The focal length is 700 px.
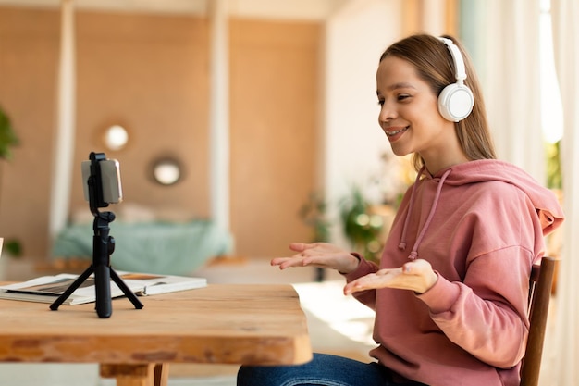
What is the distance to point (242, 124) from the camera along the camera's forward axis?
8141 mm

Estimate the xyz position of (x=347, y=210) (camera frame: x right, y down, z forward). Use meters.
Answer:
(0.57, 0.17, 6.82)

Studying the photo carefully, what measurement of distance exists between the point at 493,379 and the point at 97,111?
7103mm

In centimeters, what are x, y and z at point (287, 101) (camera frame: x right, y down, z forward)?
(-3, -108, 816)

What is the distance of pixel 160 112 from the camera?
7961 mm

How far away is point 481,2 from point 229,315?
4.14 m

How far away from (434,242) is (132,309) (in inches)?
24.0

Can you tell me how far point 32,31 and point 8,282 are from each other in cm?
678

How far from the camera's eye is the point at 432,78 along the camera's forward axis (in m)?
1.49

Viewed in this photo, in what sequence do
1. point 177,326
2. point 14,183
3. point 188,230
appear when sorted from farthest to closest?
point 14,183 → point 188,230 → point 177,326

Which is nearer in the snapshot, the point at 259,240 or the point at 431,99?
the point at 431,99

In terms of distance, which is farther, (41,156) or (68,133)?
(41,156)

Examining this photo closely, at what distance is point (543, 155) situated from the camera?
118 inches

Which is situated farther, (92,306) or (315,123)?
(315,123)

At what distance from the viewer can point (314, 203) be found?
25.3 feet

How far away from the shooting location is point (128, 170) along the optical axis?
792 centimetres

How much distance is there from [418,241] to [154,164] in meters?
6.74

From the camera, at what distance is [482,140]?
5.09 feet

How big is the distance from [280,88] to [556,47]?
572 cm

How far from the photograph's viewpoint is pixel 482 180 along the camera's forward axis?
142 centimetres

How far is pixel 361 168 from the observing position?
7230 mm

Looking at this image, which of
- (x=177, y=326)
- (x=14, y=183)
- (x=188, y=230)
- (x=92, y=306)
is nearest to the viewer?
(x=177, y=326)

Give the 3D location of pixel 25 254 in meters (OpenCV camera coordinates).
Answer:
(-2.89, 0.67, 7.60)
